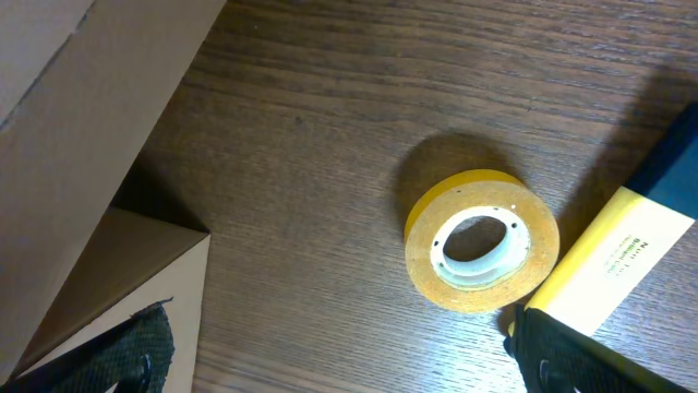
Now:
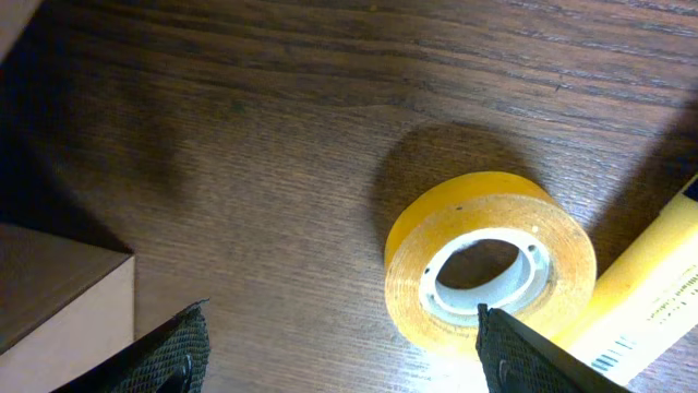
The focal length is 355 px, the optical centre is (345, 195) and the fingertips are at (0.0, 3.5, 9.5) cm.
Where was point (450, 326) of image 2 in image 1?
[454, 284]
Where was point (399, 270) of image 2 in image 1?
[416, 240]
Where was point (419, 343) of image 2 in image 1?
[431, 307]
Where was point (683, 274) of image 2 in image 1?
[623, 242]
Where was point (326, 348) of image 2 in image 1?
[356, 313]
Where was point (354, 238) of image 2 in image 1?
[382, 221]
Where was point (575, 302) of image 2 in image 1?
[546, 264]
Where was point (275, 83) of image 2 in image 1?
[328, 105]
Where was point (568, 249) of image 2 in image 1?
[538, 222]
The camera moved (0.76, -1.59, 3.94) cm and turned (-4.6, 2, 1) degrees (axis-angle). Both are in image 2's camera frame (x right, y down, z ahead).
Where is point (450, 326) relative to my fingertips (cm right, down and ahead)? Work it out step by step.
Same point in image 1: (454, 284)
Lens distortion: small
Without the rotation = (454, 284) rotated by (4.6, -2, -1) degrees = (440, 252)
Disparity in y = 252 - 326 = -74 px
Pixels from centre = 252 - 195 = 57 px
Depth = (focal length · move down - pixels from centre · move ahead) / disparity = (355 · (-1.59) - 57 · 3.94) / (-74) = (-564.45 - 224.58) / (-74) = -789.03 / (-74) = 10.7 cm
Right of the camera = (x - centre x) · depth / focal length = (450 - 345) · 10.7 / 355 = 3.2 cm
Down from the camera = (y - centre y) · depth / focal length = (326 - 195) · 10.7 / 355 = 3.9 cm
From the fingertips = (right, down, depth) - fingertips = (3.2, 3.9, 10.7) - (0.0, 3.5, 9.5) = (3.2, 0.4, 1.2) cm
Between the fingers? maybe
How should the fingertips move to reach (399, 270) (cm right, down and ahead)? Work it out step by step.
Same point in image 1: (416, 240)
Lens distortion: small
Without the rotation = (416, 240) rotated by (4.6, -2, -1) degrees = (403, 210)
Disparity in y = 210 - 270 = -60 px
Pixels from centre = 210 - 195 = 15 px
Depth = (focal length · move down - pixels from centre · move ahead) / disparity = (355 · (-1.59) - 15 · 3.94) / (-60) = (-564.45 - 59.1) / (-60) = -623.55 / (-60) = 10.4 cm
Right of the camera = (x - centre x) · depth / focal length = (399 - 345) · 10.4 / 355 = 1.6 cm
Down from the camera = (y - centre y) · depth / focal length = (270 - 195) · 10.4 / 355 = 2.2 cm
From the fingertips = (right, down, depth) - fingertips = (1.6, 2.2, 10.4) - (0.0, 3.5, 9.5) = (1.6, -1.3, 0.9) cm
Between the fingers? maybe
